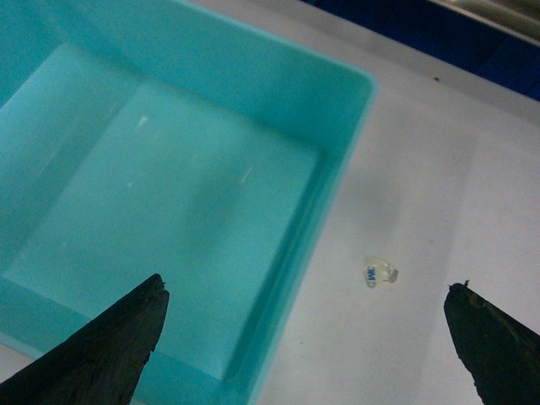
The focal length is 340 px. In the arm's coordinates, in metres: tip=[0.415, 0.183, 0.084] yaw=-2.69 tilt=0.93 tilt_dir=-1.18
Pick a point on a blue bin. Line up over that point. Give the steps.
Blue bin: at (177, 139)
Going straight down, the gripper lands at: (281, 314)
Offset right in the image ≈ -0.090 m
Offset up in the image ≈ 0.159 m
Image right, in the arm's axes = (cos(yaw), sin(yaw)) = (cos(-2.69), sin(-2.69)) = (-0.900, -0.436)
Image up, in the arm's axes = (-sin(yaw), cos(yaw)) = (0.436, -0.900)
Move = offset right × image right + offset up × image up = -0.090 × (-0.900, -0.436) + 0.159 × (0.436, -0.900) = (0.150, -0.104) m
Target = tip + move = (0.415, 0.183) + (0.150, -0.104) = (0.565, 0.079) m
Distance to move = √(0.150² + (-0.104)²) = 0.183 m
Lined up to begin with (within 0.02 m)? 0.183 ≥ 0.02, so no
